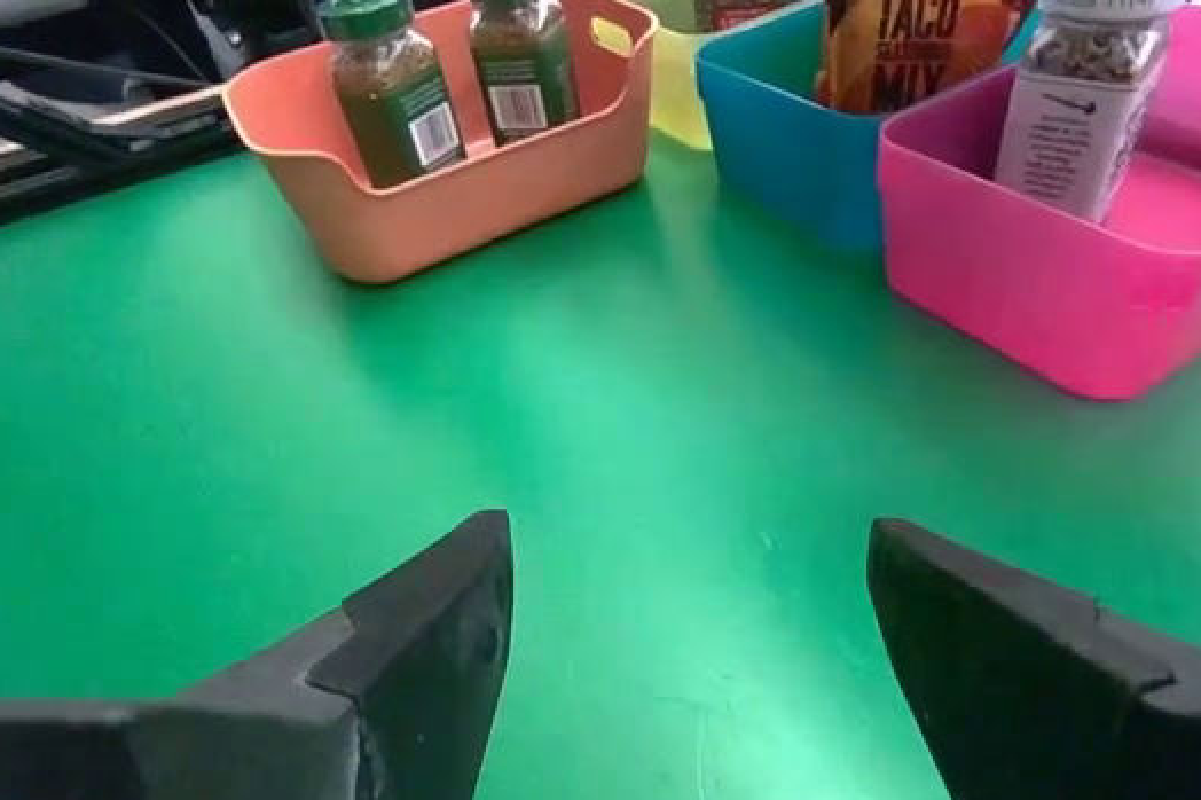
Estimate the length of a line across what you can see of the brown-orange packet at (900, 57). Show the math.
Physical span ≈ 7.9 cm
Edge pixels: (823, 57), (1000, 57)
Span in the image = 1000 - 823 = 177 px
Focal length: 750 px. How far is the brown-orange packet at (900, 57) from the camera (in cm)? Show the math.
Depth = focal length * physical span / span in the image = 750 * 7.9 / 177 = 33.5 cm
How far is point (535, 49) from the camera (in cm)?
37.4
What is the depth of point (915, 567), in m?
0.091
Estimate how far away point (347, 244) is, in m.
0.349
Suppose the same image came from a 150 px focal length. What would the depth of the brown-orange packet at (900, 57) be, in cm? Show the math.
Depth = focal length * physical span / span in the image = 150 * 7.9 / 177 = 6.7 cm
